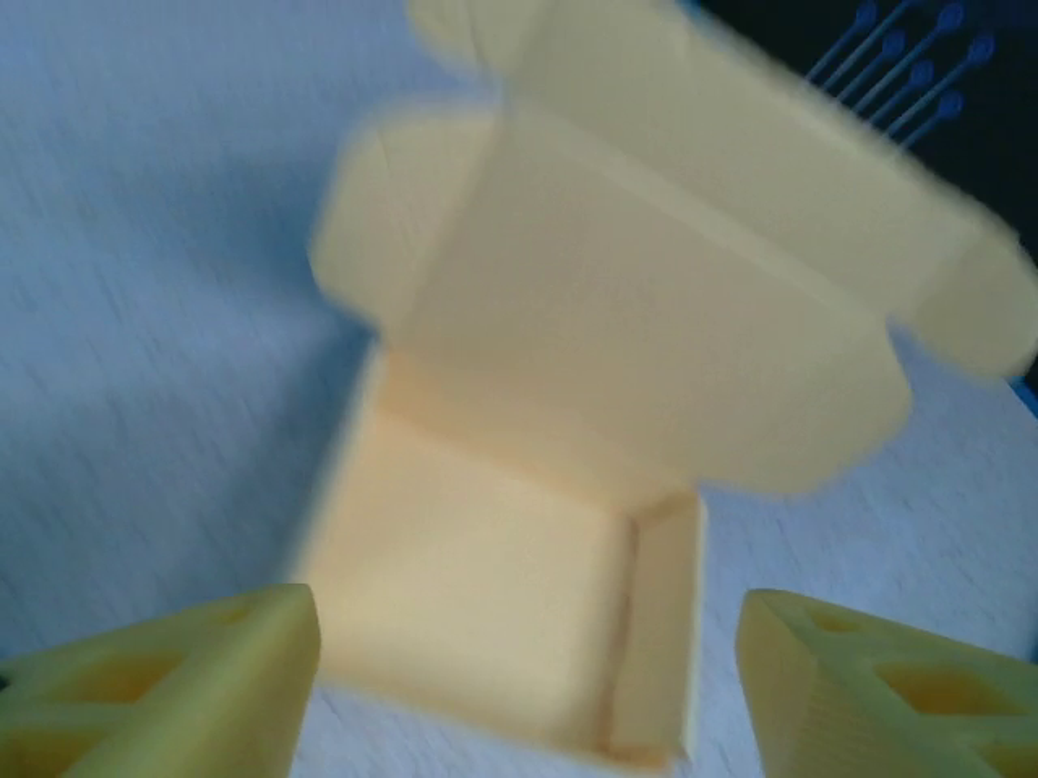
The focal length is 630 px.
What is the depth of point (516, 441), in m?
0.264
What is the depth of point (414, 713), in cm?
21.6
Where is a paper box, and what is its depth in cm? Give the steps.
Pixel: (633, 274)
Edge pixels: (325, 675), (820, 98)
Size in the image = √((820 - 325)² + (675 - 98)²) = 760 px
Actual size ≈ 23.0 cm
Distance = focal length · actual size / size in the image = 630 · 23.0 / 760 = 19.1 cm
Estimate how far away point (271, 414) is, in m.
0.246
